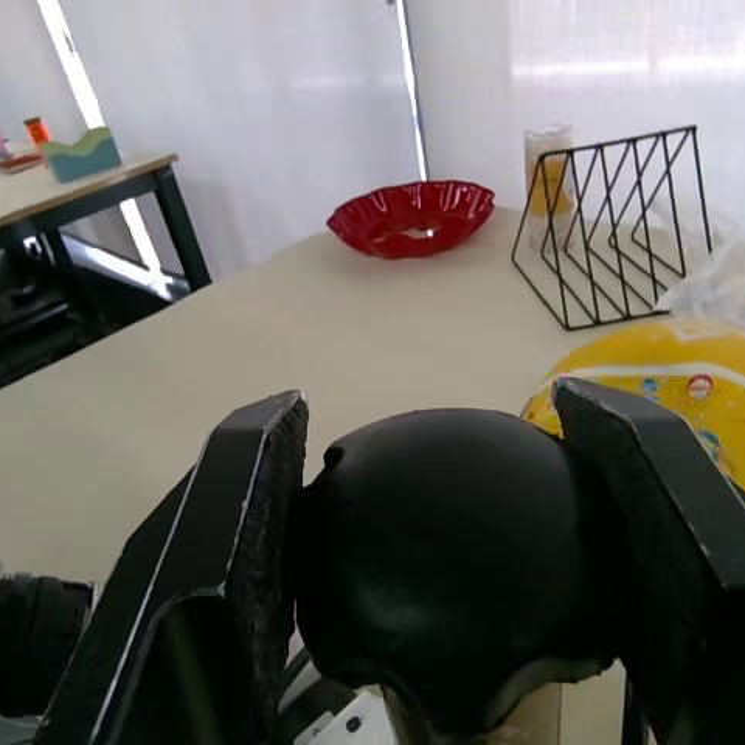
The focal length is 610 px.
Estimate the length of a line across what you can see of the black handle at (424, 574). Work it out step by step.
Actual size ≈ 3.9 cm
Opposite edges: (296, 585), (614, 558)
Size in the image = √((614 - 296)² + (585 - 558)²) = 319 px
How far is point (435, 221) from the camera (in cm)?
91.8
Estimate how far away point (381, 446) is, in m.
0.083
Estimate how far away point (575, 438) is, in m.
0.089
